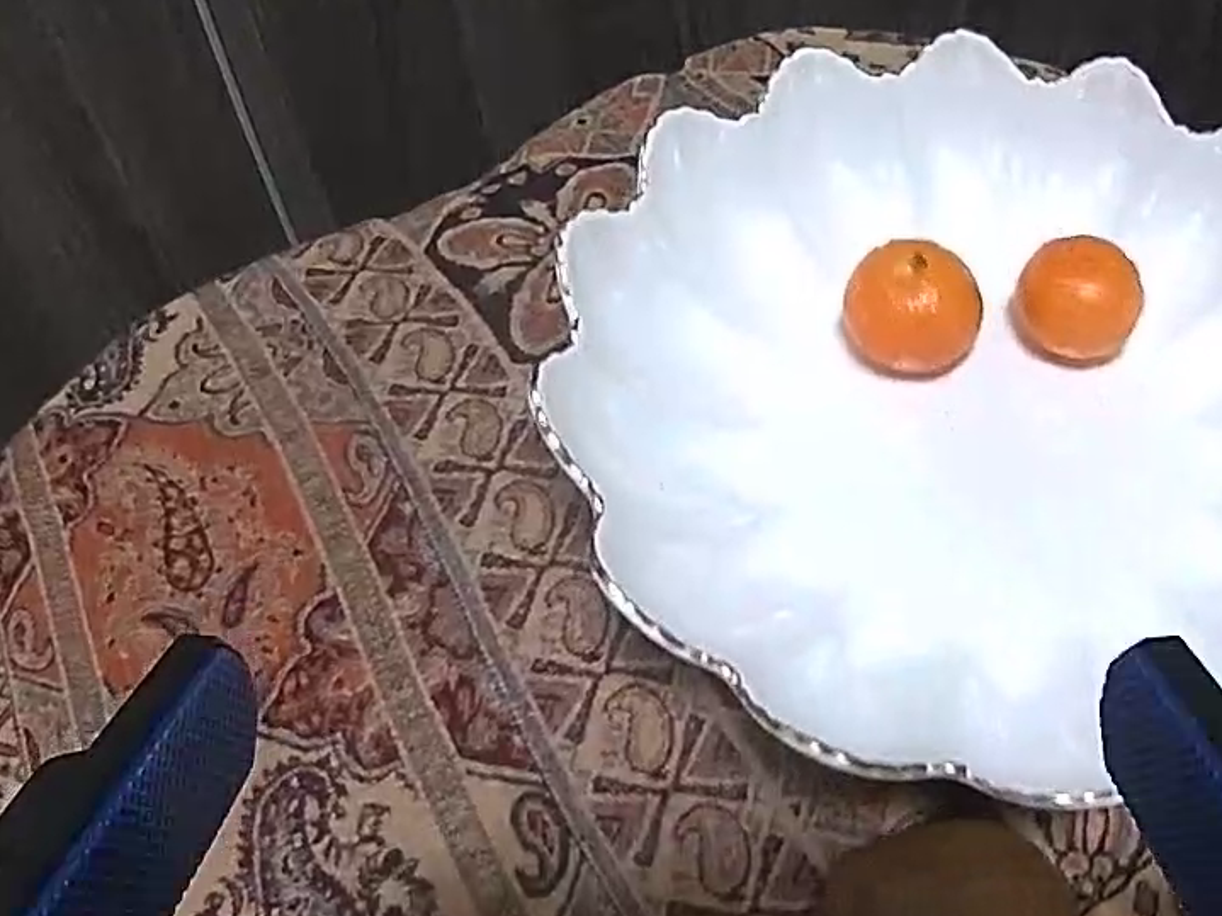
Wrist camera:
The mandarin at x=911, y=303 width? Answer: around 0.048 meters
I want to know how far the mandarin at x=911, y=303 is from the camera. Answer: around 0.340 meters
